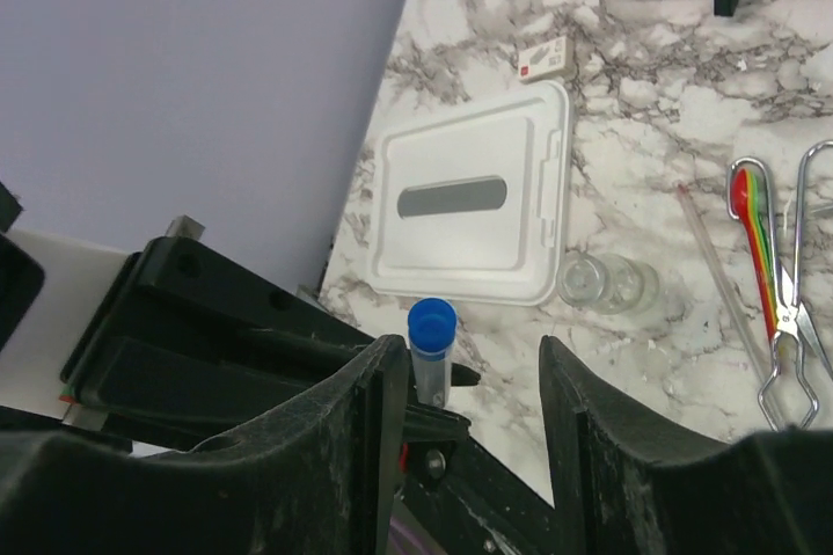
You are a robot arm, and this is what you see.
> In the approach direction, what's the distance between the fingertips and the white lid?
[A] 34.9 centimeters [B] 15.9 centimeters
A
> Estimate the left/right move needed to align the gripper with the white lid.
left 1.4 centimeters
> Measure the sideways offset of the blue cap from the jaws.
left 1.0 centimeters
